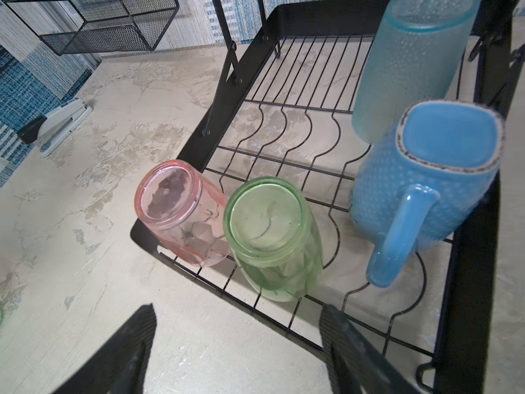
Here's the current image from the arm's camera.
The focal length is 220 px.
Getting the fingertips onto the light-blue mug requires moving 11.2 cm to the right, 3.9 cm up and 5.8 cm forward.
Before approaching the tall teal cup at (409,57), the arm must first move 13.7 cm to the right and 10.1 cm up.
To line up with the peach-pink cup at (178,212), the gripper must shift left.
For the fingers to line up with the black dish rack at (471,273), the hand should shift 17.3 cm to the right.
The axial distance from the jaws to the peach-pink cup at (178,212) is 9.5 cm.
The axial distance from the jaws to the tall teal cup at (409,57) is 14.4 cm.
